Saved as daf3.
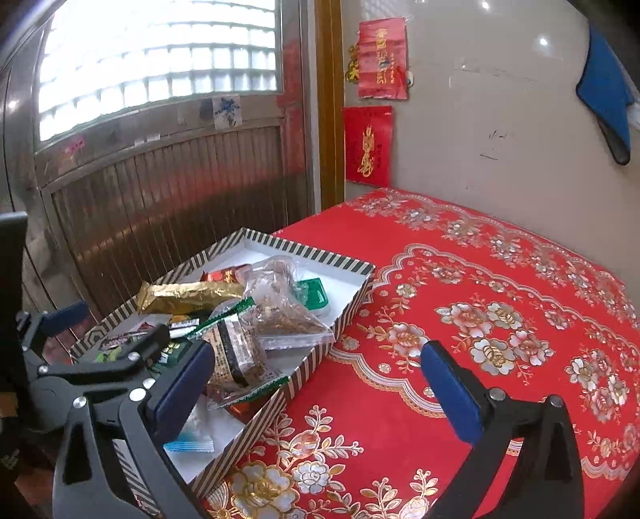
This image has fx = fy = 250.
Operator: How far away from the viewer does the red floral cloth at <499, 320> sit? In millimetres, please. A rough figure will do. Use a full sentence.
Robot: The red floral cloth at <499, 320> sits 243 mm from the camera.
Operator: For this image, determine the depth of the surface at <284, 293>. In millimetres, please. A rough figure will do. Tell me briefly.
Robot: The surface at <284, 293> sits 211 mm from the camera.
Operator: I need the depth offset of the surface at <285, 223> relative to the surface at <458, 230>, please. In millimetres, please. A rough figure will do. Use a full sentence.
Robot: The range offset of the surface at <285, 223> beyond the surface at <458, 230> is 303 mm.
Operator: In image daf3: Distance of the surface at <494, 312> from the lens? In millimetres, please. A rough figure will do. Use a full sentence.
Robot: The surface at <494, 312> lies at roughly 256 mm from the camera.
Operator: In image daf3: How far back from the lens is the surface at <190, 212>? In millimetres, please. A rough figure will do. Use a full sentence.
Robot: From where the picture was taken, the surface at <190, 212> is about 505 mm away.
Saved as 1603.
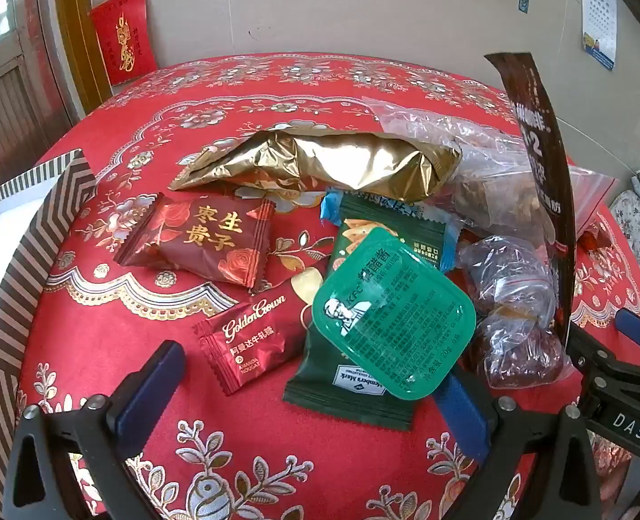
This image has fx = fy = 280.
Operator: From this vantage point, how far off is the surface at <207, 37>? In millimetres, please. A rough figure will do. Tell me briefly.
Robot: The surface at <207, 37> is at a depth of 423 mm.
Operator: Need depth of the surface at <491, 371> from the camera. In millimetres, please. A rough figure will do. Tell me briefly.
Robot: The surface at <491, 371> sits 89 mm from the camera.
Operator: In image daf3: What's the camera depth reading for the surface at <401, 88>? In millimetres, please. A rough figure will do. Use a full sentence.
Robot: Looking through the camera, the surface at <401, 88> is about 521 mm away.
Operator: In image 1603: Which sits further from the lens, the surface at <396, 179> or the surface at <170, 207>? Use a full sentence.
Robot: Checking the surface at <170, 207> against the surface at <396, 179>, the farther from the camera turns out to be the surface at <170, 207>.
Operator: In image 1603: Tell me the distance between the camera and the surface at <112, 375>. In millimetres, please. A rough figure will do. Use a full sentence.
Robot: The z-distance from the camera to the surface at <112, 375> is 94 mm.
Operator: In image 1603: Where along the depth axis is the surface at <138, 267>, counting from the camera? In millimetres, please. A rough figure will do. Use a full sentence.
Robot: The estimated depth of the surface at <138, 267> from the camera is 131 mm.
